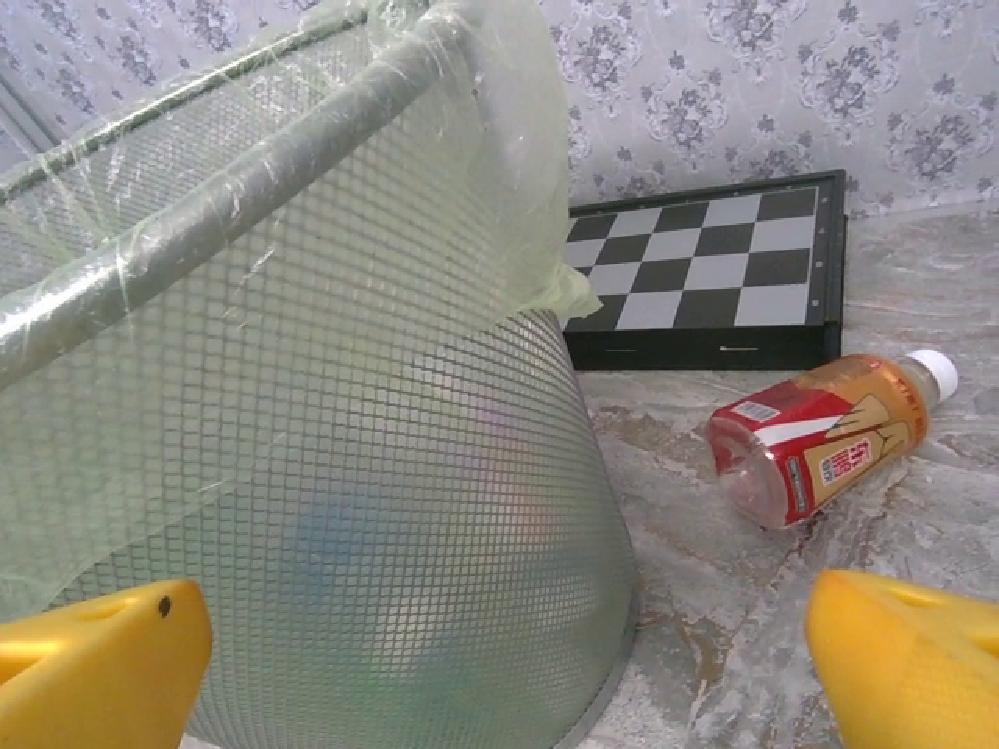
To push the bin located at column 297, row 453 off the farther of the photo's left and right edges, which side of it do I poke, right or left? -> left
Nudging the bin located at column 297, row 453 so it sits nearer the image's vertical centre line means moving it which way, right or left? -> right
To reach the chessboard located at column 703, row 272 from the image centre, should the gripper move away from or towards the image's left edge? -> away from
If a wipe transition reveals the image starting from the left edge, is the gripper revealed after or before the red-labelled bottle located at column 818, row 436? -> before
